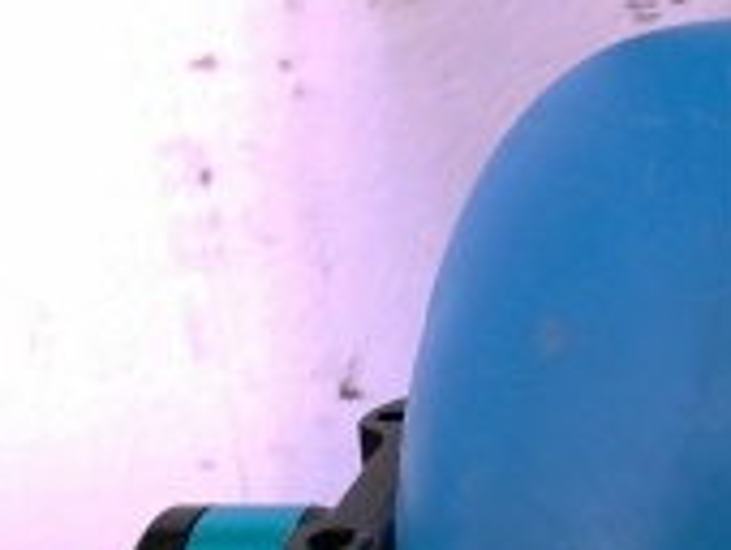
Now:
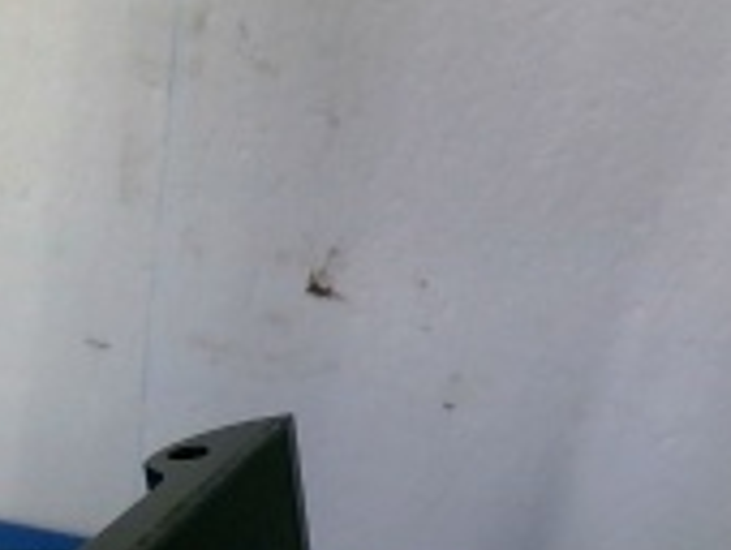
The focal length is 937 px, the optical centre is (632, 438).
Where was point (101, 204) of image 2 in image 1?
[182, 365]
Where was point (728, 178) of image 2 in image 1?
hidden
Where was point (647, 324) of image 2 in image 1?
hidden
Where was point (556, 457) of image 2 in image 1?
hidden
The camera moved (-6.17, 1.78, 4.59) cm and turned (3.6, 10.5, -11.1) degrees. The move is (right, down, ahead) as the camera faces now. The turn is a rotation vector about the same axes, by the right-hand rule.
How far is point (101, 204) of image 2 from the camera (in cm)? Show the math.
Match in image 1: (182, 365)
Lens distortion: small
With the camera's turn undone = (182, 365) rotated by (-3.6, -10.5, 11.1) degrees = (-27, 307)
Disparity in x = -27 - 101 = -128 px
Pixels from centre = -27 - 632 = -659 px
Depth = (focal length × move right - pixels from centre × move ahead) / disparity = (937 × (-6.17) - (-659) × 4.59) / (-128) = (-5781.29 - (-3024.81)) / (-128) = -2756.48 / (-128) = 21.5 cm
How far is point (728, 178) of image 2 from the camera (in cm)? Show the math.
Match in image 1: hidden, so can't triangulate
Estimated depth ≈ 22.5 cm
